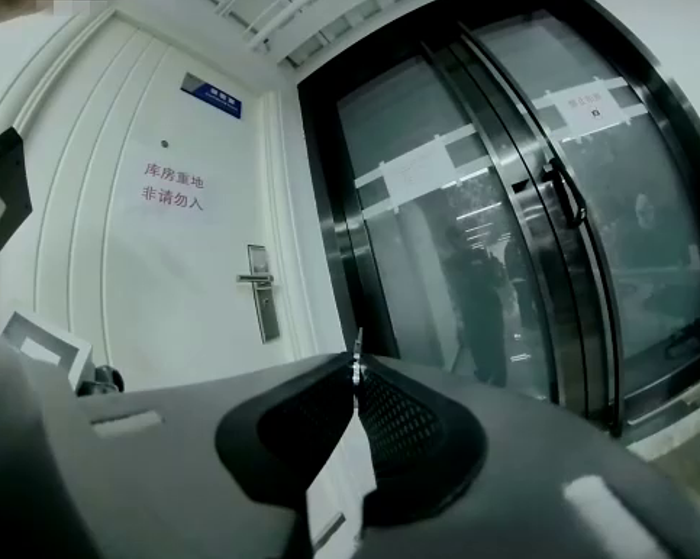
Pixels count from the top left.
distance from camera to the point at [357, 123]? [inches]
41.2 inches

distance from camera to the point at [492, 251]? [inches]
29.4 inches

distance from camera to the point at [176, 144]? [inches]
20.5 inches

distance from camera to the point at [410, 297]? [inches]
37.0 inches

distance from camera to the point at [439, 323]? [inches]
34.6 inches

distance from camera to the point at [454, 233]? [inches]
32.4 inches

